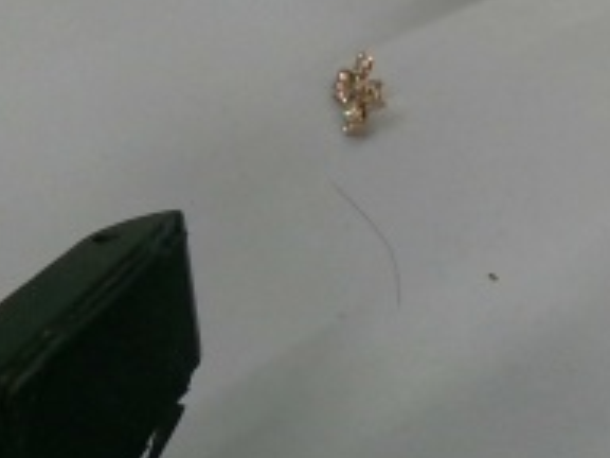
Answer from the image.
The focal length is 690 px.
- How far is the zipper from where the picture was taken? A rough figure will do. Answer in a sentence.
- I can't find the zipper in this picture.
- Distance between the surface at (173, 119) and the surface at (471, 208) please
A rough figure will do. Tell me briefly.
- About 7 centimetres apart.
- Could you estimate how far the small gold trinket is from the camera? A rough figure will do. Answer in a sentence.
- The camera is 15 centimetres from the small gold trinket.
